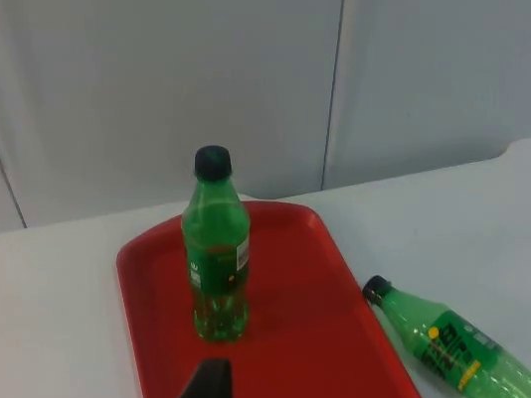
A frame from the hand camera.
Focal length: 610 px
how wide the upright bottle near [217, 250] is? (in cm)
5.7 cm
Give the 3D distance separating the tray near [324, 379] and the upright bottle near [217, 250]. (in cm)
19.0 cm
Camera distance of the tray near [324, 379]? (in cm)
61.3 cm
